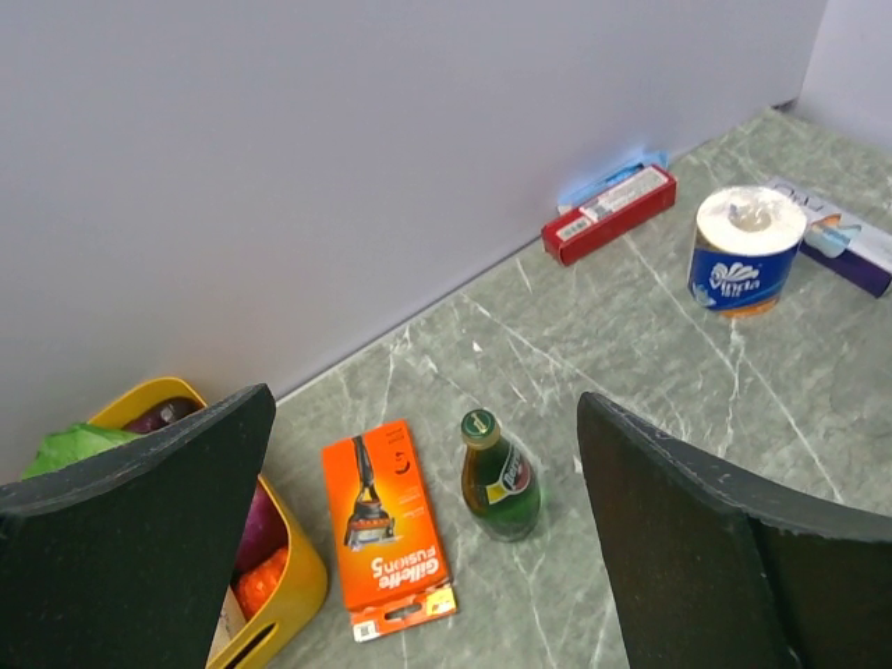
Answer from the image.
- If a marble started at the Vinda paper roll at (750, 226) and rolled straight toward the right edge of the photo, would it cross the photo's centre line?
= no
- Suppose two grippers wait at opposite side edges of the image. Which one, right or left, has the shorter reach to the red box at (620, 208)?
= right
